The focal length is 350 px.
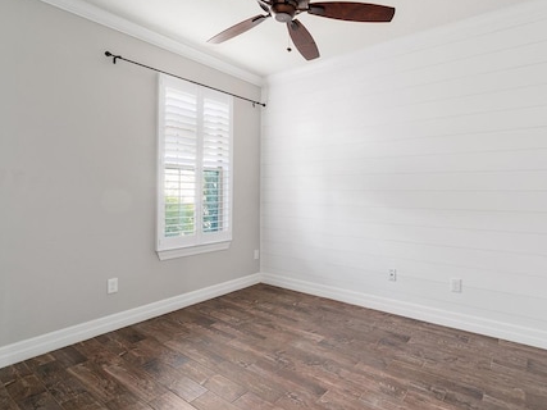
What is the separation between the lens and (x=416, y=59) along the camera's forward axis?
10.2 ft

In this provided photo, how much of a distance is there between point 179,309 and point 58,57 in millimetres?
2423

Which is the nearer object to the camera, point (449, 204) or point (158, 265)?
point (449, 204)

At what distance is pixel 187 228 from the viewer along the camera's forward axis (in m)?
3.69

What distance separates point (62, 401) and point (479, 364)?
267 cm

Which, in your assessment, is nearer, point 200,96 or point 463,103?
point 463,103

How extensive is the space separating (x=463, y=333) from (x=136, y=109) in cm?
348

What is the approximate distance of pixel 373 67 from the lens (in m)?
3.43

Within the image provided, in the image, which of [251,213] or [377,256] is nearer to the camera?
[377,256]

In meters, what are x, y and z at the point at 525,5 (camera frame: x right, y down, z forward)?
(1.99, -1.57, 2.48)

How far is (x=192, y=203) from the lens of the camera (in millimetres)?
3745

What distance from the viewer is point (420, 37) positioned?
3073 mm

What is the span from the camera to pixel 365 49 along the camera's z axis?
345 cm

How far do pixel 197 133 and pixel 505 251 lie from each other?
3104 millimetres

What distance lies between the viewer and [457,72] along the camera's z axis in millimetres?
2871

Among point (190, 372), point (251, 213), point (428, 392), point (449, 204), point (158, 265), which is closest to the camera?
point (428, 392)

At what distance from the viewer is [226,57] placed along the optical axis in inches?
152

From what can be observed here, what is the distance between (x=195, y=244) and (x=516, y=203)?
302 centimetres

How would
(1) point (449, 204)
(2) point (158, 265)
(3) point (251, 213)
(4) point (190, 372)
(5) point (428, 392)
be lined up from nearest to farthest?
(5) point (428, 392) → (4) point (190, 372) → (1) point (449, 204) → (2) point (158, 265) → (3) point (251, 213)

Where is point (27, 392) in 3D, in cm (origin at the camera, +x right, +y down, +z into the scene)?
(-146, 112, 232)

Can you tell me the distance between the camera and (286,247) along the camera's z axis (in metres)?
4.31

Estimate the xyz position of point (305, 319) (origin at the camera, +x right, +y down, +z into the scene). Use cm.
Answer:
(32, 107, 329)

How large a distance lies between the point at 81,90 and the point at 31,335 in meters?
1.87
